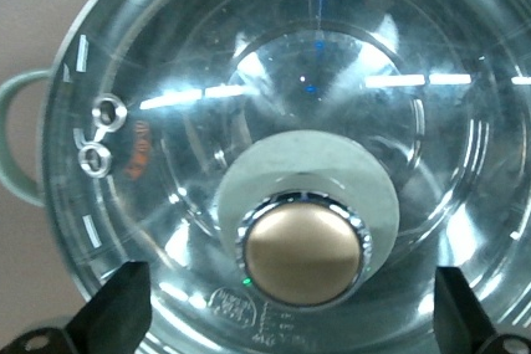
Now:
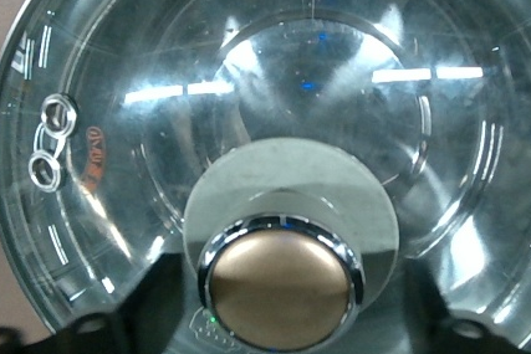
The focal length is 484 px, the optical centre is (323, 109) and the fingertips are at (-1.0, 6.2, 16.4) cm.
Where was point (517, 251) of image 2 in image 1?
[498, 240]
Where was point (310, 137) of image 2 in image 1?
[325, 130]
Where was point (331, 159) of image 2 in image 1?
[343, 148]
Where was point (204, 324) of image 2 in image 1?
[221, 303]
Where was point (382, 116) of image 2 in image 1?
[382, 115]
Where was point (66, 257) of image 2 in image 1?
[99, 241]
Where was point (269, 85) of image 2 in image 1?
[278, 88]
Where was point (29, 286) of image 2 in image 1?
[71, 264]
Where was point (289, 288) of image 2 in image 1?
[311, 251]
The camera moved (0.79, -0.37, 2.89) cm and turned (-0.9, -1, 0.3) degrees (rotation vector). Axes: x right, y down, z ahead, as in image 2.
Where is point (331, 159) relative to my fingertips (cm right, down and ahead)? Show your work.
Same point in image 1: (343, 148)
Lens distortion: small
Without the rotation = (343, 148) rotated by (0.9, 1, -0.3) degrees = (352, 140)
Parallax in x = 352 - 331 = 21 px
Pixels from centre = 352 - 323 = 29 px
Depth = (focal length * move right - pixels from centre * move ahead) / parallax = (484 * 0.79 - 29 * 2.89) / 21 = (382.36 - 83.81) / 21 = 298.55 / 21 = 14.2 cm
Right of the camera = (x - centre x) * depth / focal length = (331 - 323) * 14.2 / 484 = 0.2 cm
Down from the camera = (y - centre y) * depth / focal length = (159 - 109) * 14.2 / 484 = 1.5 cm
From the fingertips = (right, down, depth) - fingertips = (0.2, 1.5, 14.2) - (-1.0, 6.2, 16.4) = (1.2, -4.7, -2.2) cm
Between the fingers? no
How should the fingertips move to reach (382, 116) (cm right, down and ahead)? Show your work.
Same point in image 1: (382, 115)
Lens distortion: small
Without the rotation = (382, 115) rotated by (0.9, 1, -0.3) degrees = (391, 107)
Parallax in x = 391 - 382 = 9 px, too small to triangulate
Depth by eye ≈ 19.7 cm
Right of the camera = (x - centre x) * depth / focal length = (382 - 323) * 19.7 / 484 = 2.4 cm
Down from the camera = (y - centre y) * depth / focal length = (116 - 109) * 19.7 / 484 = 0.3 cm
From the fingertips = (right, down, depth) - fingertips = (2.4, 0.3, 19.7) - (-1.0, 6.2, 16.4) = (3.4, -5.9, 3.3) cm
Between the fingers? no
